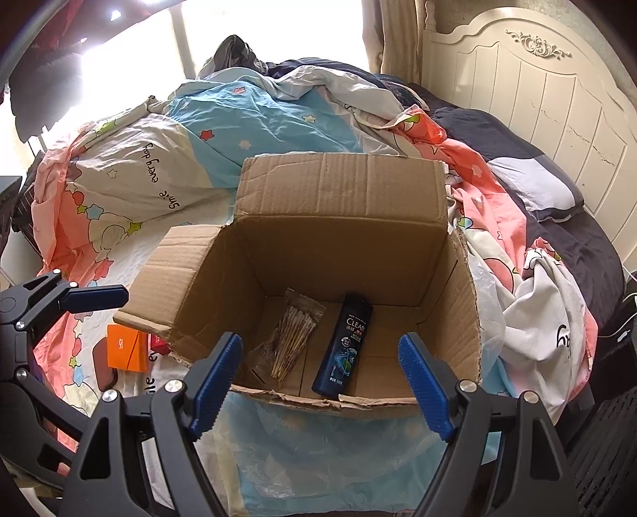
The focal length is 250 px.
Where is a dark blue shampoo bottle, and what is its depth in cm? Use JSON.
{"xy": [344, 348], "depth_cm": 28.3}
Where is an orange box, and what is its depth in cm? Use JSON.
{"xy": [128, 348], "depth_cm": 28.3}
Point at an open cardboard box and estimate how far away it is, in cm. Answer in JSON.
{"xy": [339, 222], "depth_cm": 24.1}
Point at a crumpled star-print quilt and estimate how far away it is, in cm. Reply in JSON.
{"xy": [246, 116], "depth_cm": 44.6}
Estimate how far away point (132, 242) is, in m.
0.499
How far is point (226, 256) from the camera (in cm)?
26.3
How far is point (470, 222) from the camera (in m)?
0.351
